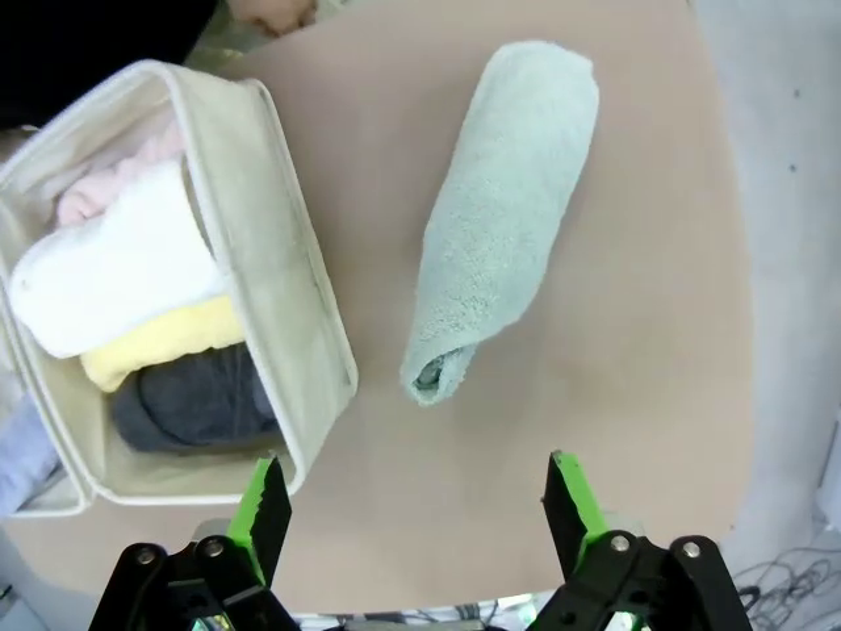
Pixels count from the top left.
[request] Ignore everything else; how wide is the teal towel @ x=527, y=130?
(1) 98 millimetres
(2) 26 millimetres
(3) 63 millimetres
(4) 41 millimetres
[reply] (3) 63 millimetres
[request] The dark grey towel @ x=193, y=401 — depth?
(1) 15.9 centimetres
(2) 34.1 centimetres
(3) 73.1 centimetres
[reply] (2) 34.1 centimetres
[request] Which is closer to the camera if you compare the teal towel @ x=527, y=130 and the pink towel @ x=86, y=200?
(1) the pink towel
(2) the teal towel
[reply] (2) the teal towel
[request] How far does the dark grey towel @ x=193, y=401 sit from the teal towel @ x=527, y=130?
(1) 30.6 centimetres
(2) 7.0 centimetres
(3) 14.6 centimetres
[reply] (1) 30.6 centimetres
